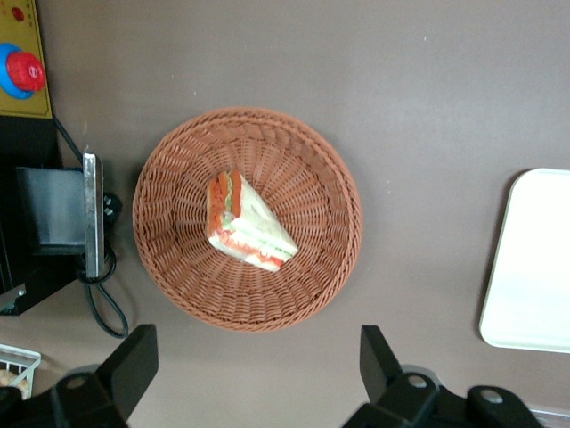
Q: From the camera, how far is the point at (x=111, y=94)? Use inches. Roughly is fine.
A: 18 in
Q: distance from the point at (x=267, y=205) to the point at (x=71, y=310)? Use inches. Roughly is fine.
A: 14 in
Q: depth from camera for the point at (x=267, y=205)
Use inches. Roughly is fine.
A: 18 in
Q: Estimate the distance that separates the point at (x=329, y=371) and the point at (x=260, y=360). Use inches. Roughly is fine.
A: 4 in
Q: Which is the far one, the point at (x=239, y=185) or the point at (x=329, y=371)?
A: The point at (x=329, y=371)
Q: Give me the range from the camera to the point at (x=260, y=360). Use inches. Roughly is fine.
A: 21 in
Q: What is the depth value of the point at (x=122, y=207)? Use inches. Roughly is fine.
A: 19 in
Q: Camera-to-point at (x=71, y=310) range? Use inches. Roughly is fine.
A: 21 in
